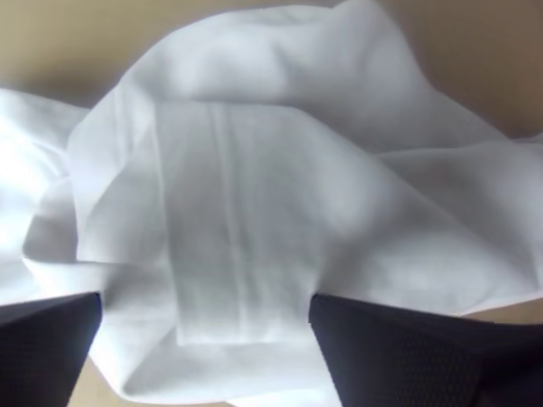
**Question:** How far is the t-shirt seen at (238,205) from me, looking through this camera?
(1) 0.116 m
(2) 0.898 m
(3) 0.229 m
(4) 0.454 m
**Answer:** 1

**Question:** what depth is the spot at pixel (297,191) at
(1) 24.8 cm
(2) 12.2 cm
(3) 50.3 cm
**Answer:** 2

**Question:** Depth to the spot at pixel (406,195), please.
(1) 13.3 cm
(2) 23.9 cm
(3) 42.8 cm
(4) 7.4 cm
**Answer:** 1

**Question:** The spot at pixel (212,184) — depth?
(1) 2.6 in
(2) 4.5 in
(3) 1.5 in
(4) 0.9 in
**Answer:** 2

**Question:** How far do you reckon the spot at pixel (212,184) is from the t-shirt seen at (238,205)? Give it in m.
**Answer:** 0.011 m.

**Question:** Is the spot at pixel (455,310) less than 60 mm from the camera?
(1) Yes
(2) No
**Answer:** 2

